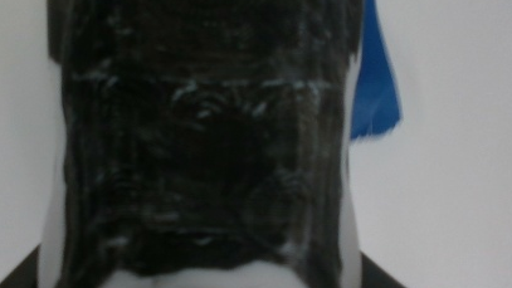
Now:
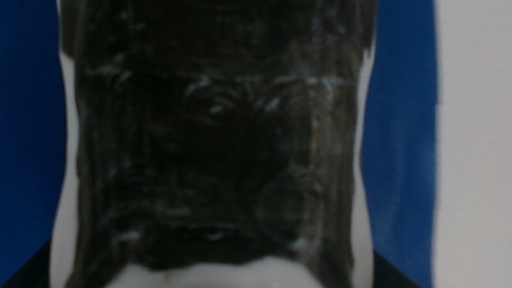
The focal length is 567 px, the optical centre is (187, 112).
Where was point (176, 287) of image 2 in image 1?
moved
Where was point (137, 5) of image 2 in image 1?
moved
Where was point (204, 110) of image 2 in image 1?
moved
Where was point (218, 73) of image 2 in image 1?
moved
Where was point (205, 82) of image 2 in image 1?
moved
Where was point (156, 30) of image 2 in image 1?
moved
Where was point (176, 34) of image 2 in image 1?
moved
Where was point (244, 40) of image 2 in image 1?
moved
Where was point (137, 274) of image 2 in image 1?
moved
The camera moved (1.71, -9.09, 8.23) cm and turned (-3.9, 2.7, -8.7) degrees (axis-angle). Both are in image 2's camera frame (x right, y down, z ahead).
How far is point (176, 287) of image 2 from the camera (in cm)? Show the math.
Match in image 1: it moved, so can't triangulate
Depth ≈ 6.8 cm
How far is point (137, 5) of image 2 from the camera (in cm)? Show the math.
Match in image 1: it moved, so can't triangulate
Depth ≈ 7.3 cm
